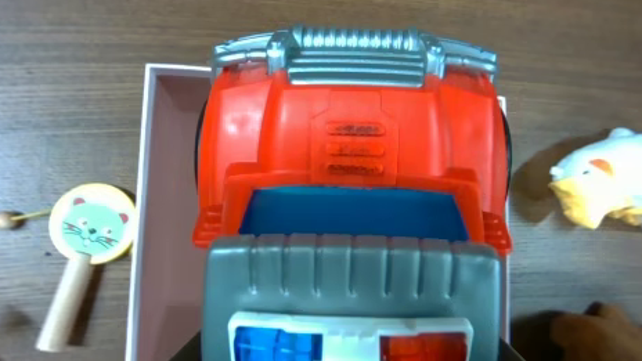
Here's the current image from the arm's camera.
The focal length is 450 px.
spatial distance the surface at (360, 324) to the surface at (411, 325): 0.007 m
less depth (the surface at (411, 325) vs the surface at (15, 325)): the surface at (411, 325)
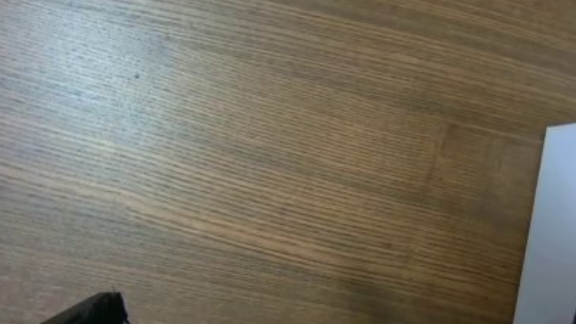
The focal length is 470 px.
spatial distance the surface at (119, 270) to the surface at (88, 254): 0.018 m
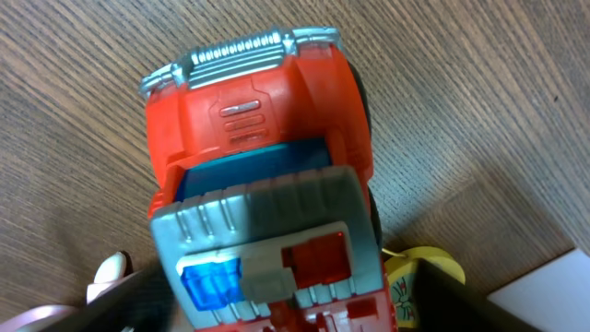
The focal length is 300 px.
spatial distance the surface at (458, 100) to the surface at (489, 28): 0.026 m
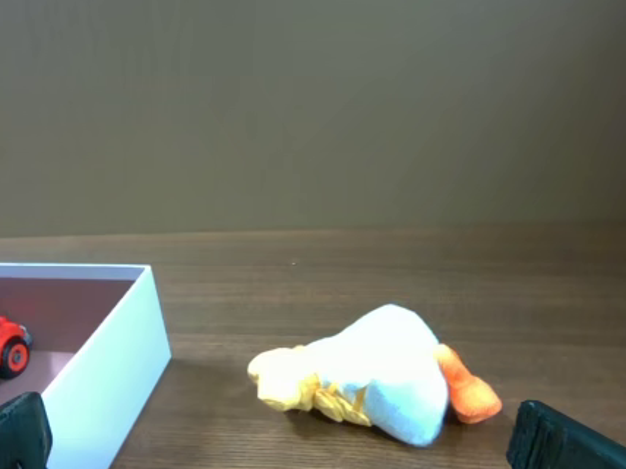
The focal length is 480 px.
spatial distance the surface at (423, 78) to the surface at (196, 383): 0.405 m
